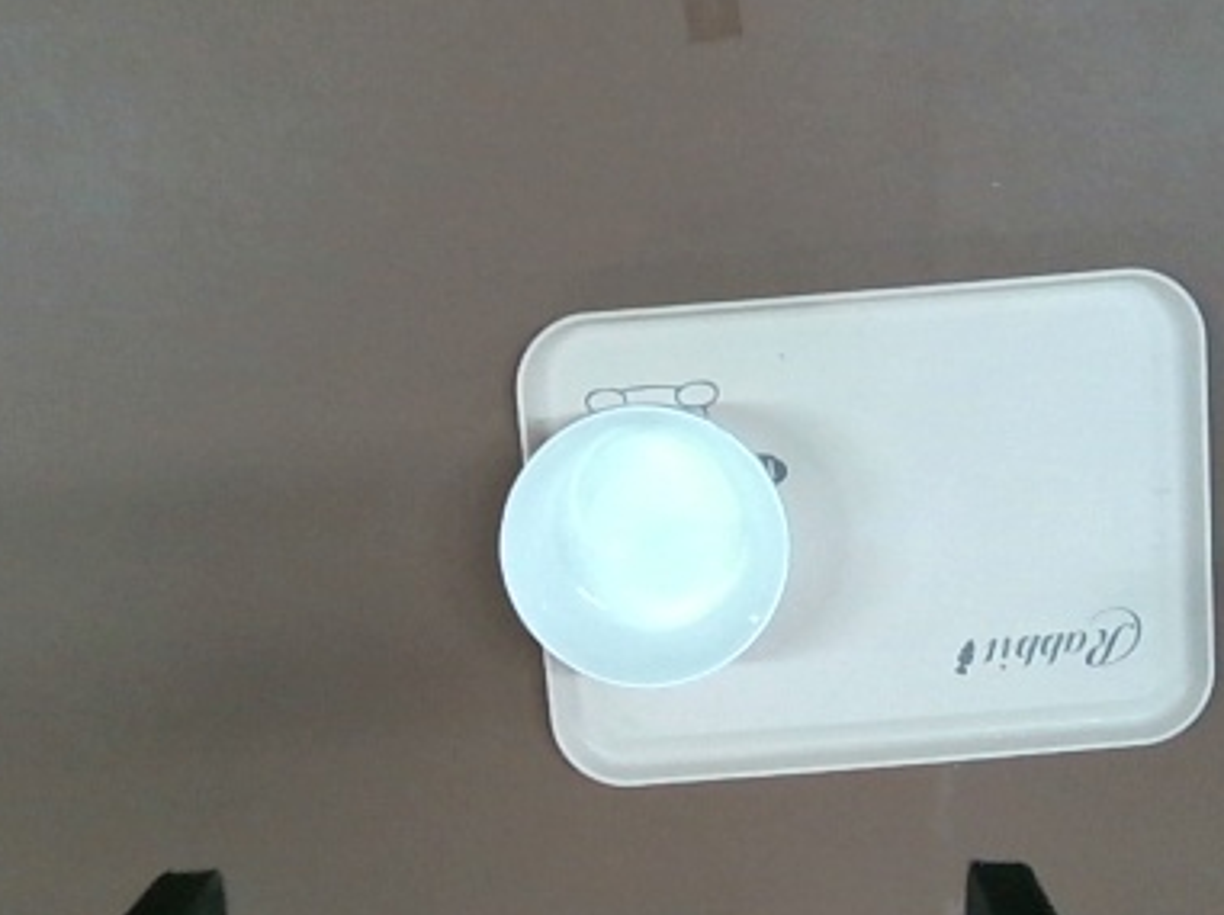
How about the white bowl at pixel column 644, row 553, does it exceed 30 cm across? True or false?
False.

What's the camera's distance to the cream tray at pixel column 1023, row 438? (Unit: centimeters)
Approximately 56.1 cm.

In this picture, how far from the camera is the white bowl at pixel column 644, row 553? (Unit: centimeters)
Approximately 55.2 cm.

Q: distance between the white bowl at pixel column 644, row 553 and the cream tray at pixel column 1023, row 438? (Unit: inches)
Approximately 7.0 in.

